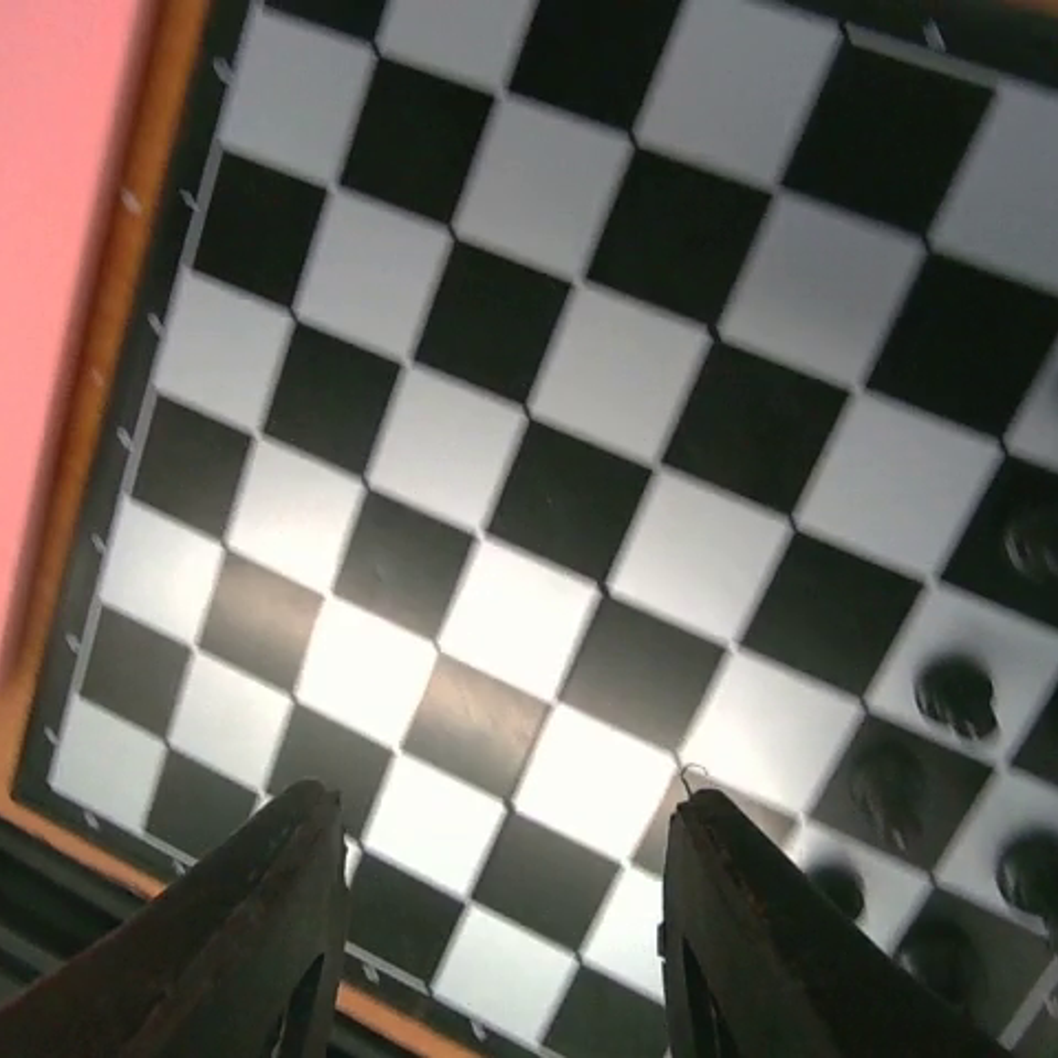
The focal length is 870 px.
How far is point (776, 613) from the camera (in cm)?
19.5
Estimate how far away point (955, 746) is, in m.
0.19
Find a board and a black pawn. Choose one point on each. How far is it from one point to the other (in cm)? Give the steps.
Board: pixel (594, 413), depth ≈ 19.7 cm
Black pawn: pixel (951, 684), depth ≈ 18.3 cm
Difference across the image ≈ 9.6 cm
Depth difference = 19.7 - 18.3 = 1.4 cm
Straight-line distance = sqrt(difference across the image^2 + depth difference^2) = sqrt(9.6^2 + 1.4^2) = 9.7 cm
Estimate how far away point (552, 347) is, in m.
0.20
